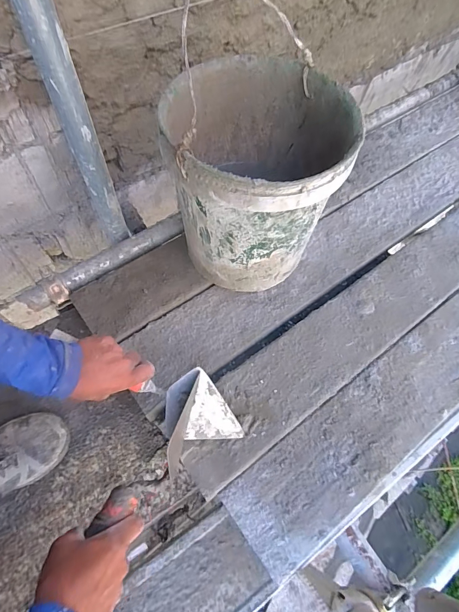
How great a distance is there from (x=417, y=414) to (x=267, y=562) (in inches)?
14.21

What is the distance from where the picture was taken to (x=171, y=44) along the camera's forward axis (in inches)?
28.86

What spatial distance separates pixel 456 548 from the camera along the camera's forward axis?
68.9 centimetres

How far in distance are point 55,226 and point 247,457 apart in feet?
2.509

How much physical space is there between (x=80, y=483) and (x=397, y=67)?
1.718 meters

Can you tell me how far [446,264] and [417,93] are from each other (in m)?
0.667

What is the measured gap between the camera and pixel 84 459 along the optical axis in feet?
2.068

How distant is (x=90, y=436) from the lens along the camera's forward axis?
64.8 cm

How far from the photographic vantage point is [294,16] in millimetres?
865

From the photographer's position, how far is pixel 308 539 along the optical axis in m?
0.550

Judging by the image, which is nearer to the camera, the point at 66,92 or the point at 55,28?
the point at 55,28

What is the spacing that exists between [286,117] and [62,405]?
0.683 m

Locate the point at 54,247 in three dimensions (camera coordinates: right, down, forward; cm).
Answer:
(-49.7, -16.6, 101.0)

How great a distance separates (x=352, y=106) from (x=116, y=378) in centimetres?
54.3

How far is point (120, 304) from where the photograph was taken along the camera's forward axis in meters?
0.716

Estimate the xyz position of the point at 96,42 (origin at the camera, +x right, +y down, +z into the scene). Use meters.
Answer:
(-0.237, -0.469, 0.636)

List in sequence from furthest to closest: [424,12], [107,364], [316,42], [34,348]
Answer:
[424,12]
[316,42]
[107,364]
[34,348]

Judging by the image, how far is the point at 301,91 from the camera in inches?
24.27

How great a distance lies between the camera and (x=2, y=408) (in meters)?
0.673

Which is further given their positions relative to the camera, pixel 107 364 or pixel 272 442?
pixel 272 442

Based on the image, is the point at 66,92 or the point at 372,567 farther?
the point at 372,567

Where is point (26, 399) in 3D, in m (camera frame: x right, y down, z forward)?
(-0.390, 0.179, 0.685)

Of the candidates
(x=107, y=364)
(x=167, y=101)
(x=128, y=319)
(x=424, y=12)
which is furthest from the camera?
(x=424, y=12)
